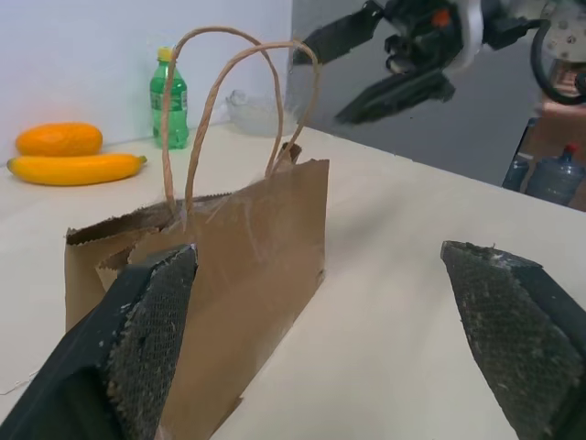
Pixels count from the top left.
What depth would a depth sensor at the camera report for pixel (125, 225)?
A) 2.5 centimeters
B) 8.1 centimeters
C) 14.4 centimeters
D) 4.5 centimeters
C) 14.4 centimeters
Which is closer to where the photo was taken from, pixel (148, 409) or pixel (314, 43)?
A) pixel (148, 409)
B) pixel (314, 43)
A) pixel (148, 409)
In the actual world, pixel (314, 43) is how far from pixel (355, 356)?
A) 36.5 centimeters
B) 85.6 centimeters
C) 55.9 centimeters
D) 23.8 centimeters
D) 23.8 centimeters
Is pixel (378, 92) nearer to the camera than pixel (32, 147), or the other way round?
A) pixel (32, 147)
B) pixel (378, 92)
B) pixel (378, 92)
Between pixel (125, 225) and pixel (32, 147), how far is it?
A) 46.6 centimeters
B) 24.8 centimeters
A) 46.6 centimeters
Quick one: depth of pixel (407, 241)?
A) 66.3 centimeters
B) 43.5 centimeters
B) 43.5 centimeters
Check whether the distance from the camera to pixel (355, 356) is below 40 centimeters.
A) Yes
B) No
A) Yes
